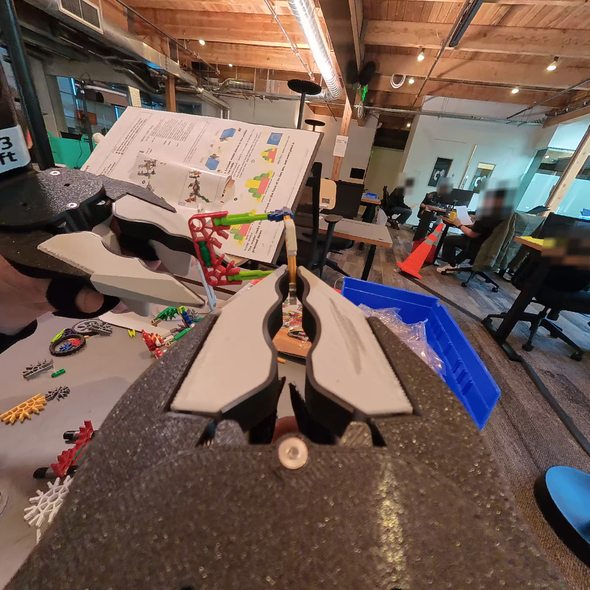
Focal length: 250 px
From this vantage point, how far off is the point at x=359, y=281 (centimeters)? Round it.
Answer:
About 57 centimeters
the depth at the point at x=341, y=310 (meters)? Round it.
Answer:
About 0.10 meters
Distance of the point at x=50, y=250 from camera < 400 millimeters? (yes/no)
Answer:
Yes
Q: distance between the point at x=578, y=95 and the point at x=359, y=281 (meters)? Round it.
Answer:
About 7.94 meters
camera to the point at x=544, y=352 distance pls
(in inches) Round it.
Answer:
About 79 inches
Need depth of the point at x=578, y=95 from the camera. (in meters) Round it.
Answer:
About 4.87 meters
